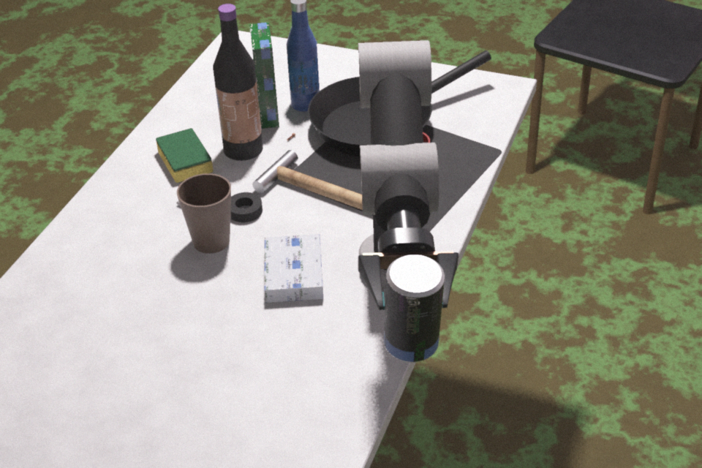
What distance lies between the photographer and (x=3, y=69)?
3.969 meters

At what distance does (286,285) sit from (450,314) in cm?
122.6

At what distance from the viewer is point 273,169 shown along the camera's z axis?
2016mm

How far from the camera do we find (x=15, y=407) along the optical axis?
5.345 ft

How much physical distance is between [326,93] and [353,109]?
0.204ft

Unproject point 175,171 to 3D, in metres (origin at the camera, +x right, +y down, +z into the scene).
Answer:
(-0.321, -0.115, 2.021)

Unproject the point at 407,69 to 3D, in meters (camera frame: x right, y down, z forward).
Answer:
(0.078, -0.225, 1.510)

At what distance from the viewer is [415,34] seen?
406.6 centimetres

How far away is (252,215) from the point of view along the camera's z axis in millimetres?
1939

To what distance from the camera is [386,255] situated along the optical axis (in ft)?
4.383

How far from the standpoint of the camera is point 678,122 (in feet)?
11.753

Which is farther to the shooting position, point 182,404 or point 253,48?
point 253,48

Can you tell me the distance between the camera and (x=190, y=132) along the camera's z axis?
6.902 feet

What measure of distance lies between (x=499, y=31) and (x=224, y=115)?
2.242m

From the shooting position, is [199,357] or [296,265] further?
[296,265]

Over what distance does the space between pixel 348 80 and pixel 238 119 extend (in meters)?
0.290

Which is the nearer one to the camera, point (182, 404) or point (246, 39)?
point (182, 404)

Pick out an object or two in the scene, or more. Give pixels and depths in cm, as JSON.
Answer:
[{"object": "can", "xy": [413, 308], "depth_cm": 123.9}, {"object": "hammer", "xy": [303, 181], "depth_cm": 199.3}]
